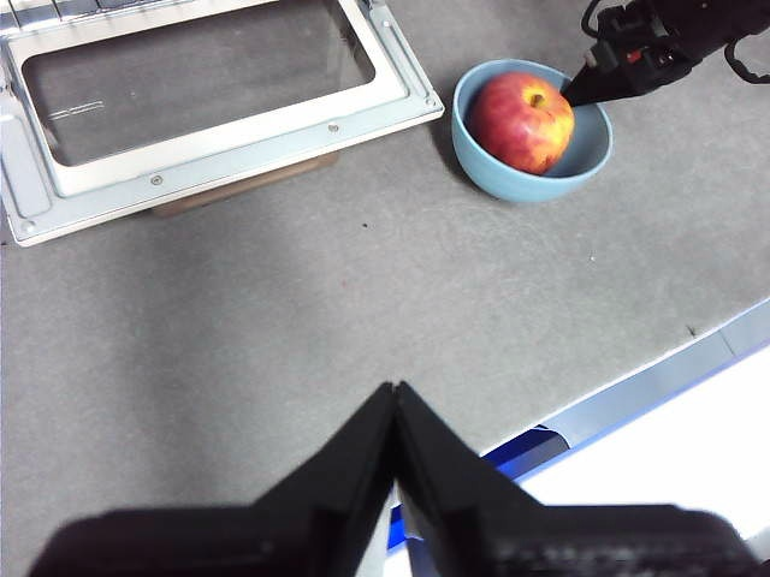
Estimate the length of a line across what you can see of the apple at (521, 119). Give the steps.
True size ≈ 7.6 cm
Edges: (478, 93), (565, 146)
Size in the image = √((565 - 478)² + (146 - 93)²) = 102 px
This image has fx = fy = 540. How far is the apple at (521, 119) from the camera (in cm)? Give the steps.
Depth = focal length × true size / size in the image = 540 × 7.6 / 102 = 40.2 cm
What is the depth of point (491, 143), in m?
0.40
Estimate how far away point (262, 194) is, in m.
0.40
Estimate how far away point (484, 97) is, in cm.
40.5
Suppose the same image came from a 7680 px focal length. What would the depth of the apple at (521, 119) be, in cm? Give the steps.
Depth = focal length × true size / size in the image = 7680 × 7.6 / 102 = 572.2 cm
